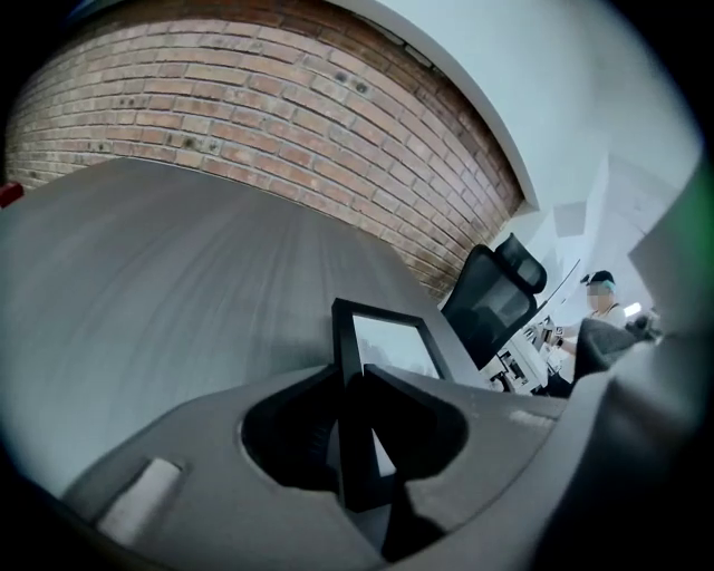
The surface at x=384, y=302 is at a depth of 343 mm.
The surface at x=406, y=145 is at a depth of 505 mm.
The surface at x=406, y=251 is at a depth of 815 mm.
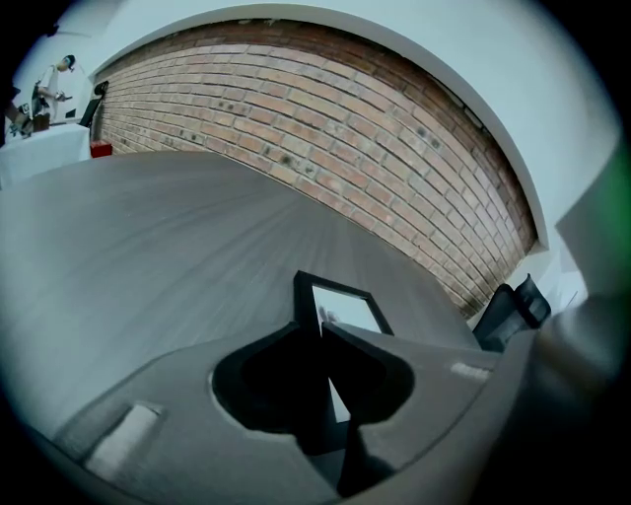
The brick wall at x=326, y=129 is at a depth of 461 mm.
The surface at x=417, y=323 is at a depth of 233 mm.
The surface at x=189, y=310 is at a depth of 96 mm.
